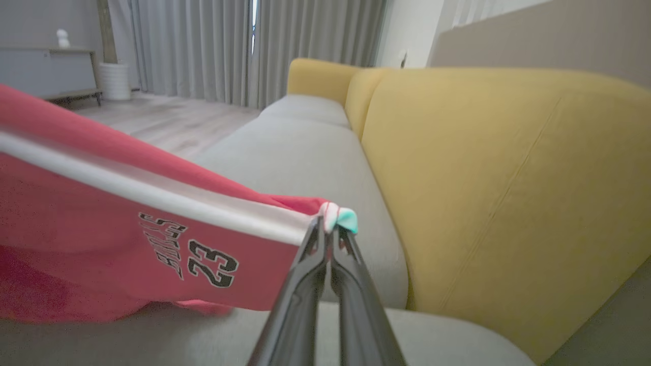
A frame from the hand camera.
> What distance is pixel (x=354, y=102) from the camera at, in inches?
64.7in.
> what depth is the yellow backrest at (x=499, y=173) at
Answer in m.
0.331m.
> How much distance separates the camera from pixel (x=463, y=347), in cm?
29.2cm.
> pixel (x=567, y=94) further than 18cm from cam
Yes.
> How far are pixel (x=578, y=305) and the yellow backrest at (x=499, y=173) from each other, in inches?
11.3in.
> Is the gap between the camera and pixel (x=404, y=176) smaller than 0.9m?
Yes.
